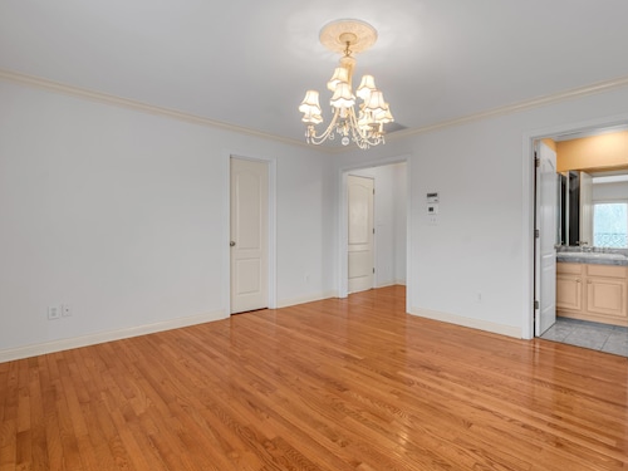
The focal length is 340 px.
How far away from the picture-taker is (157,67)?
10.2 feet

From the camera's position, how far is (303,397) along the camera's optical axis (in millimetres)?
2466

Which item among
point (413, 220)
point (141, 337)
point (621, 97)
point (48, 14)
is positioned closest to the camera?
point (48, 14)

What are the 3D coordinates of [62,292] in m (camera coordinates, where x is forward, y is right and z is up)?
(3.56, -2.45, -0.56)

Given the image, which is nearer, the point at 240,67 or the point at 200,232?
the point at 240,67

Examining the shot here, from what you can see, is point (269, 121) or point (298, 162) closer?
point (269, 121)

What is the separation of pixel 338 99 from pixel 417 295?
316cm

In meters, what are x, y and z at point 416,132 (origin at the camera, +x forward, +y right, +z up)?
(4.66, 1.43, 1.42)

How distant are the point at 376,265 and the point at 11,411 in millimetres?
5543

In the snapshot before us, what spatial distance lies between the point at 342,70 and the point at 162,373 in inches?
110

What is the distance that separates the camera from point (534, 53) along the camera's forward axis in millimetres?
2605

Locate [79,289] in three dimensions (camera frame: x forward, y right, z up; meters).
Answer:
(3.66, -2.35, -0.55)

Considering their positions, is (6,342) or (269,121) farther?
(269,121)

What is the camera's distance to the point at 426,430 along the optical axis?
1.99m

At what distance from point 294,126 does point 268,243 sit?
1734 millimetres

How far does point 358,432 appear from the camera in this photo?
78.7 inches

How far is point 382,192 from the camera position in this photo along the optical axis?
7.05m

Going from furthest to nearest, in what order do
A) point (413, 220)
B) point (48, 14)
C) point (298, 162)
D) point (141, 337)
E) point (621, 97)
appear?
point (298, 162) → point (413, 220) → point (141, 337) → point (621, 97) → point (48, 14)

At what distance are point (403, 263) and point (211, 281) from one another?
4347mm

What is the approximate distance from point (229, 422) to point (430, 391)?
143 cm

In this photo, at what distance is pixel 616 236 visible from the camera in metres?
4.48

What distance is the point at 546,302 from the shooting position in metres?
3.86

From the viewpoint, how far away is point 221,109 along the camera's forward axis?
13.5 ft
